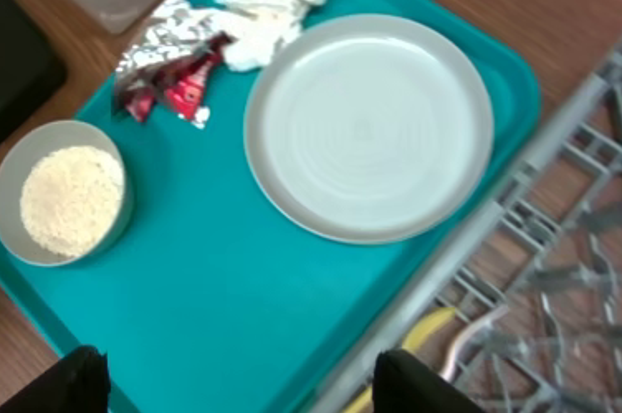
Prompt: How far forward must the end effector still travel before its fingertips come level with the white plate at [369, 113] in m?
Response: 0.344 meters

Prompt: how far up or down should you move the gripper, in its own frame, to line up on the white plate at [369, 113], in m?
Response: 0.060 meters down

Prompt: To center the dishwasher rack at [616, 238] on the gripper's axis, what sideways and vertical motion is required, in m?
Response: 0.257 meters to the right and 0.117 meters down

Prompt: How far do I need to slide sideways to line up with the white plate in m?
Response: 0.103 meters to the right

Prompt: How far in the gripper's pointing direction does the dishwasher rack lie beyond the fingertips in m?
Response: 0.244 meters

